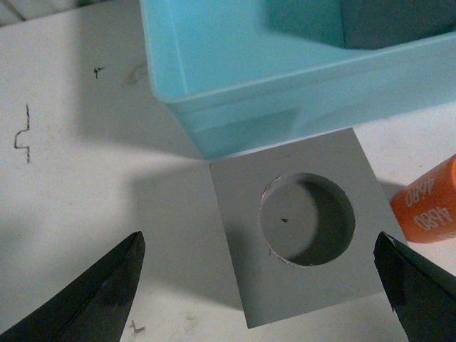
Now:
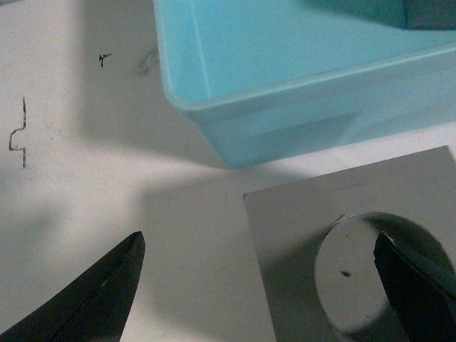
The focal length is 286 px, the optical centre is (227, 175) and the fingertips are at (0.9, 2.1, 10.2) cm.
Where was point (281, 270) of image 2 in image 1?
[236, 217]
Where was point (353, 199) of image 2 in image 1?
[286, 165]
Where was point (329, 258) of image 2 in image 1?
[272, 209]
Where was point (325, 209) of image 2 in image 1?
[266, 172]
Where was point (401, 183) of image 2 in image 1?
[319, 152]
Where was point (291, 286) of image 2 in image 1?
[243, 227]
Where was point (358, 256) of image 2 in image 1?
[293, 207]
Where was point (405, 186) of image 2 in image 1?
[321, 154]
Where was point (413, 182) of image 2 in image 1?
[327, 151]
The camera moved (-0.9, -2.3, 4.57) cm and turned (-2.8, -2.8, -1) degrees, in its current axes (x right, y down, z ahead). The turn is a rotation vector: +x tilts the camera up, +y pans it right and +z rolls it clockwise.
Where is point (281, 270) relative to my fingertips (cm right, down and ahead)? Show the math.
In image 1: (236, 217)
Lens distortion: small
Without the rotation = (236, 217) rotated by (2.8, 2.8, 1) degrees = (249, 203)
Disparity in y = 203 - 270 = -67 px
Pixels from centre = 203 - 175 = 28 px
Depth = (focal length × move down - pixels from centre × move ahead) / disparity = (286 × (-2.3) - 28 × 4.57) / (-67) = (-657.8 - 127.96) / (-67) = -785.76 / (-67) = 11.7 cm
Right of the camera = (x - centre x) × depth / focal length = (281 - 227) × 11.7 / 286 = 2.2 cm
Down from the camera = (y - centre y) × depth / focal length = (270 - 175) × 11.7 / 286 = 3.9 cm
Offset = (right, down, depth) - fingertips = (2.2, 3.9, 11.7) - (0.9, 2.1, 10.2) = (1.3, 1.8, 1.5) cm
Between the fingers? no
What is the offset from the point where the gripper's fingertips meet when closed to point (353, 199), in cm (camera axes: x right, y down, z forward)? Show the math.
In image 1: (286, 165)
Lens distortion: small
Without the rotation = (286, 165) rotated by (2.8, 2.8, 1) degrees = (301, 152)
Disparity in x = 301 - 353 = -52 px
Pixels from centre = 301 - 227 = 74 px
Depth = (focal length × move right - pixels from centre × move ahead) / disparity = (286 × (-0.9) - 74 × 4.57) / (-52) = (-257.4 - 338.18) / (-52) = -595.58 / (-52) = 11.5 cm
Right of the camera = (x - centre x) × depth / focal length = (353 - 227) × 11.5 / 286 = 5.1 cm
Down from the camera = (y - centre y) × depth / focal length = (199 - 175) × 11.5 / 286 = 1.0 cm
Offset = (right, down, depth) - fingertips = (5.1, 1.0, 11.5) - (0.9, 2.1, 10.2) = (4.2, -1.1, 1.3) cm
Between the fingers? no
